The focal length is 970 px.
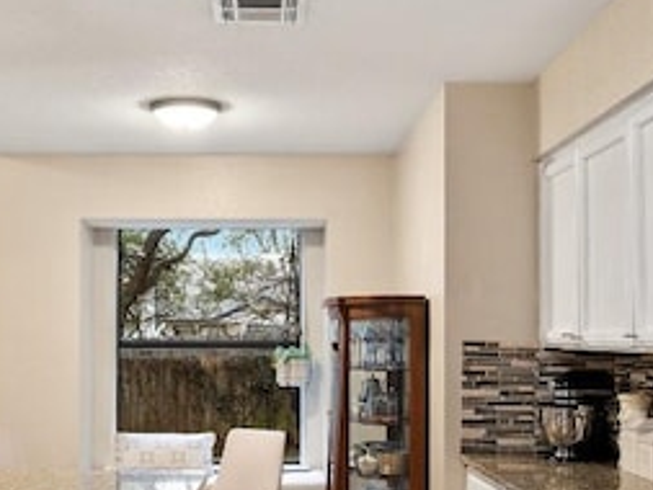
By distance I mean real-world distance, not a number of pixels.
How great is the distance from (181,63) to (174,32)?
36 cm

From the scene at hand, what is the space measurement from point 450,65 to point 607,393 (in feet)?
4.80

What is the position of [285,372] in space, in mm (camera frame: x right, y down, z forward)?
(-244, 748, 5604)

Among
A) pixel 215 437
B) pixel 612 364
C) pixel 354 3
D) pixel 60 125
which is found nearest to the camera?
pixel 354 3

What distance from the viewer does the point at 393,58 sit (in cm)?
378

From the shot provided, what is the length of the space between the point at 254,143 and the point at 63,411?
182 cm

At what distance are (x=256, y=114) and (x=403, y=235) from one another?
108 cm

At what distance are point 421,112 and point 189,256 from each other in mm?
1880

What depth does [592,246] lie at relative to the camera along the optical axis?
137 inches

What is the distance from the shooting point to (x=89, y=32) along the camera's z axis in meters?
3.43

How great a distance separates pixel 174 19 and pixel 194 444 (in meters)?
2.99

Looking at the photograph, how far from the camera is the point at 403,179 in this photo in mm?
5207

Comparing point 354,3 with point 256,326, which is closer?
point 354,3

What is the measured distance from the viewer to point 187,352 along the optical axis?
5751 mm

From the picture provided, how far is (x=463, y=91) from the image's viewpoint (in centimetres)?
415

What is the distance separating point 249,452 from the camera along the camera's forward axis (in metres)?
4.92

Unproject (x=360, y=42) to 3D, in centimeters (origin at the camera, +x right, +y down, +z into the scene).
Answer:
(11, -71, 359)

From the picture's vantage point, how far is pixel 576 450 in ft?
12.9

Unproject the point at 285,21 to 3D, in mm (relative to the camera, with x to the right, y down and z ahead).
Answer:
(-144, -731, 3326)

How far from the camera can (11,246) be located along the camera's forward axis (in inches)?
212

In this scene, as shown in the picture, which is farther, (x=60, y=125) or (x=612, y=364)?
(x=60, y=125)

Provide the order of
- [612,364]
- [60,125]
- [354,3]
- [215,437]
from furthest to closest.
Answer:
[215,437], [60,125], [612,364], [354,3]
